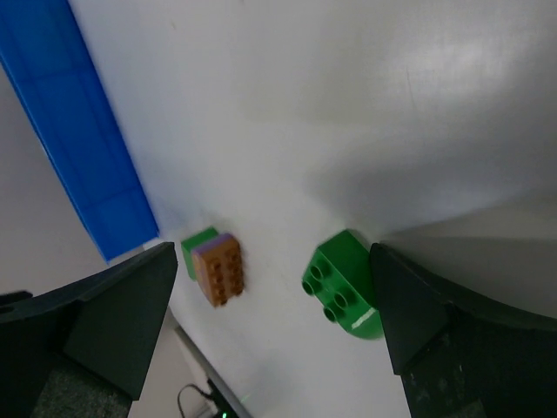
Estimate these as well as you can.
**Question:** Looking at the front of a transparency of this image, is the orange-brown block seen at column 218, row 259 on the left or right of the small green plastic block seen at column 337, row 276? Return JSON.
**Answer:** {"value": "left"}

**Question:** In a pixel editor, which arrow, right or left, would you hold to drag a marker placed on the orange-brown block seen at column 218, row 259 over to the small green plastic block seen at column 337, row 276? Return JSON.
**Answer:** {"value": "right"}

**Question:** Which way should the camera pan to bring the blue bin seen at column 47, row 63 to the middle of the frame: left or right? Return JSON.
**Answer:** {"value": "left"}

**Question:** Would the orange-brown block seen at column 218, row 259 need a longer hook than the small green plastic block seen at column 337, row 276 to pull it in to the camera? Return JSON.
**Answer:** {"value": "yes"}

